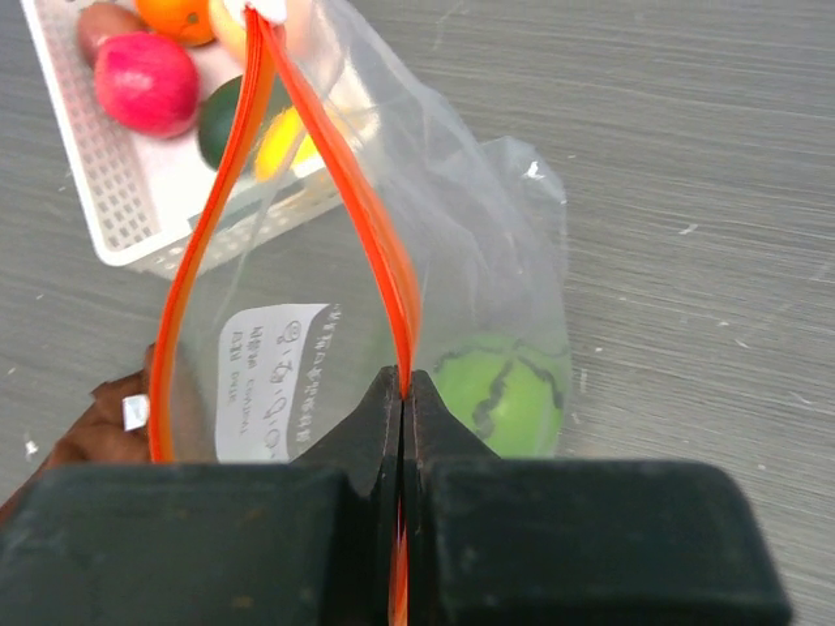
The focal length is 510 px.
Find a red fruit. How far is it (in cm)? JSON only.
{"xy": [146, 81], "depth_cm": 38.9}
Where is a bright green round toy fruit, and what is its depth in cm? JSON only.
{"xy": [504, 393], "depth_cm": 35.6}
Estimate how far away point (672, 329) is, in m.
0.36
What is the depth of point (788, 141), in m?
0.38
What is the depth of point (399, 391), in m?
0.12
